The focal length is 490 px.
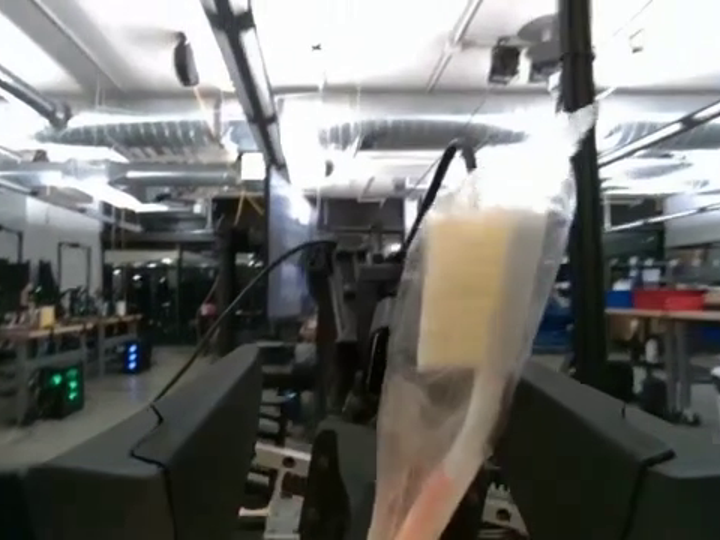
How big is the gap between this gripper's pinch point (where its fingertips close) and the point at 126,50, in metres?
4.272

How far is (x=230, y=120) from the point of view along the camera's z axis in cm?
429.7

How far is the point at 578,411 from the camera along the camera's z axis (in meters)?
0.074

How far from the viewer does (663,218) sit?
5479 millimetres

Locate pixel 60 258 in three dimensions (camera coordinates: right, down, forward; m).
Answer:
(-3.388, -0.128, 5.202)

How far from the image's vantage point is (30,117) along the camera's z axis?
13.503 feet

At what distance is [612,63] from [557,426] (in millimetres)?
4635

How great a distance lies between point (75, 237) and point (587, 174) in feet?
19.361

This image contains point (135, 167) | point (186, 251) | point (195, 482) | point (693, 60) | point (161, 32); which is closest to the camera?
point (195, 482)

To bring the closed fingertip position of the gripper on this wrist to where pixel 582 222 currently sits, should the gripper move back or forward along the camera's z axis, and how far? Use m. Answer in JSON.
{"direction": "forward", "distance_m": 0.599}

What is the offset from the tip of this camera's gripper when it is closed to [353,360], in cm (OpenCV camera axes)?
(-0.7, 4.5, 24.2)

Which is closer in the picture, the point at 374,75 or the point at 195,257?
the point at 374,75

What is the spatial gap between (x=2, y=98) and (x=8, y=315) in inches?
78.70

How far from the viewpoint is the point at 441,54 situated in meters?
3.817

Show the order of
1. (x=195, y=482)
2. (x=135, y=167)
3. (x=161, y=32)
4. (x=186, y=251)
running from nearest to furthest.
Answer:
(x=195, y=482) < (x=161, y=32) < (x=135, y=167) < (x=186, y=251)

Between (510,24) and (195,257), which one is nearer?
(510,24)

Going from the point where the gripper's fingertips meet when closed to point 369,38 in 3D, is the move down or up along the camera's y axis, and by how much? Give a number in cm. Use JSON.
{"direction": "up", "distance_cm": 169.5}

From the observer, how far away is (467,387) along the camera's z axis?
89 millimetres

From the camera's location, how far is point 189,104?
4270 mm

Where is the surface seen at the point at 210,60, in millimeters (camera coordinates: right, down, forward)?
(-1200, -1675, 3802)

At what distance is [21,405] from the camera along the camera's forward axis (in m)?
4.192

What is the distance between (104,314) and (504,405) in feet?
20.056

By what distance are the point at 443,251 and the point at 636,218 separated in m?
6.273

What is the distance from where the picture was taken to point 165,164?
507.9 centimetres

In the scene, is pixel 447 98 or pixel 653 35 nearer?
pixel 653 35

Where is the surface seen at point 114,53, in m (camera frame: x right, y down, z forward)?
(-1.907, -1.684, 3.616)

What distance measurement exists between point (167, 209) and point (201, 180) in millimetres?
747
